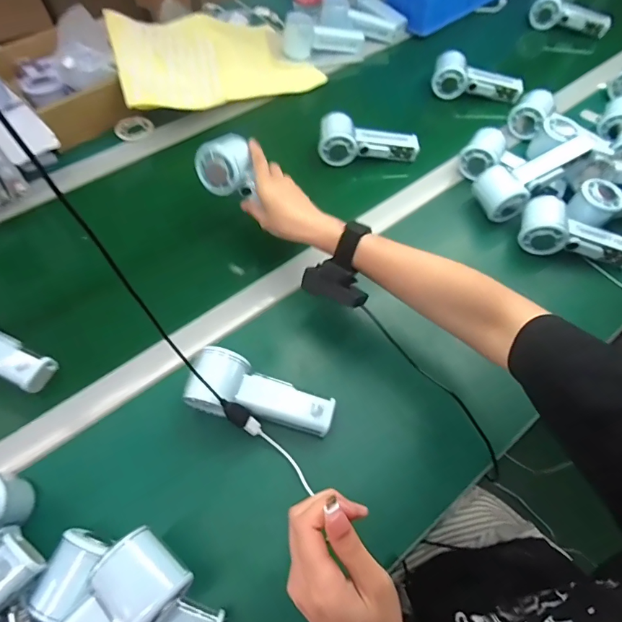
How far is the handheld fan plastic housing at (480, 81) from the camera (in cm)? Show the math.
Endpoints: (431, 78), (523, 83)
Actual size ≈ 16.3 cm
Size in pixels = sqrt((523 - 431)^2 + (83 - 78)^2) = 92 px
Focal length ≈ 410 px
Depth = focal length * actual size / size in pixels = 410 * 16.3 / 92 = 72.6 cm
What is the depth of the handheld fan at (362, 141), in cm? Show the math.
Endpoints: (318, 143), (419, 143)
Actual size ≈ 15.7 cm
Size in pixels = 419 - 318 = 101 px
Depth = focal length * actual size / size in pixels = 410 * 15.7 / 101 = 63.7 cm
